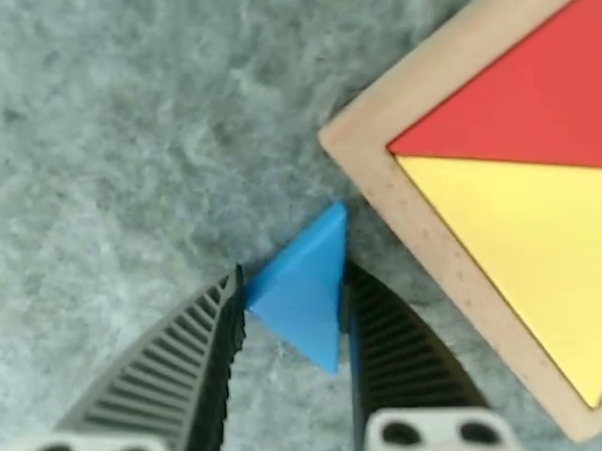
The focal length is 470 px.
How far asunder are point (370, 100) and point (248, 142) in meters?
0.03

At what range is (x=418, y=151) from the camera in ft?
0.31

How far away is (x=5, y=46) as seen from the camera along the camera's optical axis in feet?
0.30

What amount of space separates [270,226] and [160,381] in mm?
41

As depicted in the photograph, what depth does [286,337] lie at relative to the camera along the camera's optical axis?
0.12 meters

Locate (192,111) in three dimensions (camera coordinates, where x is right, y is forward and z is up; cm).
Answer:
(-2.3, 9.8, 2.4)

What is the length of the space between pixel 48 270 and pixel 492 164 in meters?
0.10

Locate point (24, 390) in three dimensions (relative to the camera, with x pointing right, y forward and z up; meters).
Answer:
(-0.074, 0.127, -0.044)

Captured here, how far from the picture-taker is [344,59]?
0.310ft

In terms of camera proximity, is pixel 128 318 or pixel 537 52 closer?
pixel 537 52

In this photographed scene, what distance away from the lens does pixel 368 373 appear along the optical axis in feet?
0.29

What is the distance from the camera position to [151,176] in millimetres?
103

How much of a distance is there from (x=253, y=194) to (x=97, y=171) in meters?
0.03

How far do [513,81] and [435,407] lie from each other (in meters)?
0.06

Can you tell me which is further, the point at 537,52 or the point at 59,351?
the point at 59,351

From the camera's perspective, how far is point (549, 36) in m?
0.09

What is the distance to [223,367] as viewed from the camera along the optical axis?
0.10 meters

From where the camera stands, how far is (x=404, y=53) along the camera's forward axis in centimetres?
9.4

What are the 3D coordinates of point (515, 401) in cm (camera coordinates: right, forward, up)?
(6.1, 13.7, -5.0)

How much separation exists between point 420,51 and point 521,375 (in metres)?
0.08
